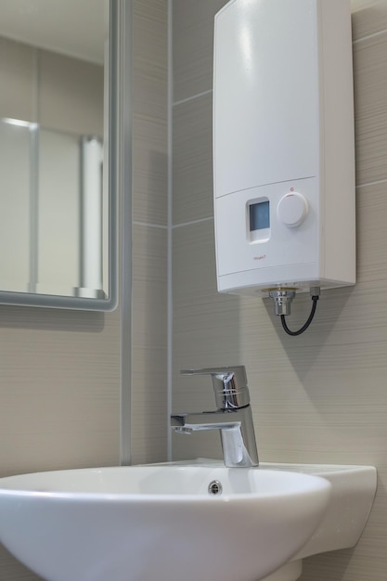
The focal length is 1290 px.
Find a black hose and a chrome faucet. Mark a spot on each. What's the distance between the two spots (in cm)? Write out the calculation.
Black hose: at (303, 326), depth ~ 189.5 cm
Chrome faucet: at (225, 416), depth ~ 185.2 cm
Offset across the image ~ 17.2 cm
Depth offset = 189.5 - 185.2 = 4.3 cm
Distance = sqrt(offset across the image**2 + depth offset**2) = sqrt(17.2**2 + 4.3**2) = 17.7 cm
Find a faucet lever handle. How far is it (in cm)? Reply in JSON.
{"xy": [226, 385], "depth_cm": 186.5}
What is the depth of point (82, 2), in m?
2.04
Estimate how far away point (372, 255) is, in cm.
182.9
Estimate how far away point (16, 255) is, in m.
1.92
